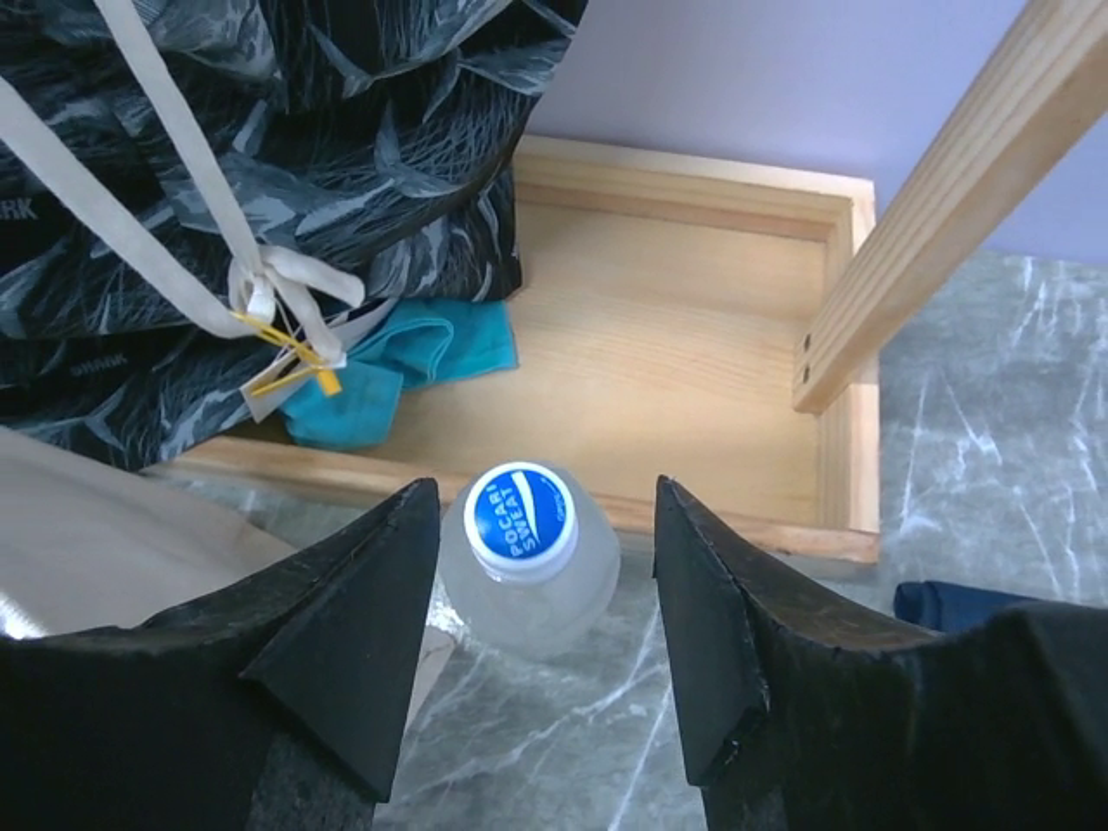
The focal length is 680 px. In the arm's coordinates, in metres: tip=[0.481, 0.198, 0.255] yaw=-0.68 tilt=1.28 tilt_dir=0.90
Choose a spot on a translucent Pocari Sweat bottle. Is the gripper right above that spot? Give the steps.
Translucent Pocari Sweat bottle: at (528, 554)
Where the gripper would land: (548, 529)
Error right in the image ≈ -0.005 m
Error up in the image ≈ -0.007 m
Image right, in the arm's axes = (cos(yaw), sin(yaw)) = (cos(-0.68), sin(-0.68)) = (0.778, -0.629)
Image up, in the arm's axes = (-sin(yaw), cos(yaw)) = (0.629, 0.778)
Move = error right × image right + error up × image up = -0.005 × (0.778, -0.629) + (-0.007) × (0.629, 0.778) = (-0.008, -0.002) m
Goal = tip + move = (0.481, 0.198) + (-0.008, -0.002) = (0.473, 0.196) m
Distance to move = √((-0.008)² + (-0.002)²) = 0.008 m
Lined up (within 0.02 m)? 0.008 < 0.02, so yes
